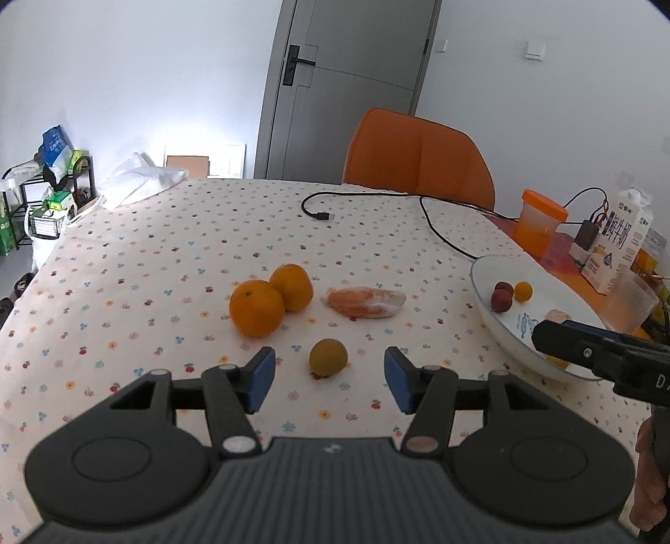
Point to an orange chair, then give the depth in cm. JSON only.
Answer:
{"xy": [419, 159], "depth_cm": 80.7}

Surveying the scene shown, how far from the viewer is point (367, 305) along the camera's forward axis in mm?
262

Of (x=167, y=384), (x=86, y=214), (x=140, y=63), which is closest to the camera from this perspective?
(x=167, y=384)

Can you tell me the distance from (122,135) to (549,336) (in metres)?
1.902

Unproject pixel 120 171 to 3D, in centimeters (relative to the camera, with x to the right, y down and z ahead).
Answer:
(-104.1, -53.5, 121.3)

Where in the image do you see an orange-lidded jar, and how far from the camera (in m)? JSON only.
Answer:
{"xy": [540, 222], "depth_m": 0.476}

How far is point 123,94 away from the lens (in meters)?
1.157

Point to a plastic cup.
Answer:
(635, 301)

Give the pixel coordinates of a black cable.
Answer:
(429, 221)

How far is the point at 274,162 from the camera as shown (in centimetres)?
165.0

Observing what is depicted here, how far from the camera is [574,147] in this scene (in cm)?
73.2

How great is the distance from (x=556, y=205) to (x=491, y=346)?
1.368 feet

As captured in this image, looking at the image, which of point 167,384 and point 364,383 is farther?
point 364,383

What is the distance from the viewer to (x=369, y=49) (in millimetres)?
1366

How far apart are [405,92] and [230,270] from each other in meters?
1.761

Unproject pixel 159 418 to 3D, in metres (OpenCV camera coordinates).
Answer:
(-0.042, 0.034, 0.063)

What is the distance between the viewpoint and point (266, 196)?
0.457 m

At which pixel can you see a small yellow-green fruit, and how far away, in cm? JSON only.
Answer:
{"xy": [328, 357], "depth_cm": 20.4}

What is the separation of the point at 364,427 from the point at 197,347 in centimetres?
12.9

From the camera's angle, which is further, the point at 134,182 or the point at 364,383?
the point at 134,182

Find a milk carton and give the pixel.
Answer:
[616,247]

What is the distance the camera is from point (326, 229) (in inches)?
15.72

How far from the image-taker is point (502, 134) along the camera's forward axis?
1.050 meters
